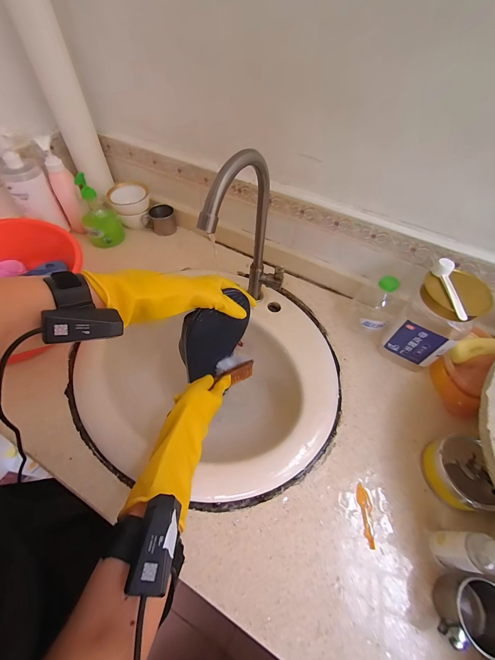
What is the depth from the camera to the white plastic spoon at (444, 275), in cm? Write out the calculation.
Opposite edges: (434, 263), (468, 320)
Actual size across the view ≈ 9.9 cm
Size in pixels = √((468 − 434)² + (320 − 263)²) = 66 px
Focal length ≈ 280 px
Distance from the camera = focal length × actual size ÷ size in pixels = 280 × 9.9 ÷ 66 = 42.0 cm
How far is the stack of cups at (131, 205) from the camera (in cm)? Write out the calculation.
Opposite edges: (129, 183), (129, 228)
Actual size across the view ≈ 11.9 cm
Size in pixels = 228 − 183 = 45 px
Distance from the camera = focal length × actual size ÷ size in pixels = 280 × 11.9 ÷ 45 = 74.0 cm
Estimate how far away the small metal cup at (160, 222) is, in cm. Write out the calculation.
Opposite edges: (162, 203), (162, 236)
Actual size across the view ≈ 8.5 cm
Size in pixels = 236 − 203 = 33 px
Distance from the camera = focal length × actual size ÷ size in pixels = 280 × 8.5 ÷ 33 = 72.1 cm
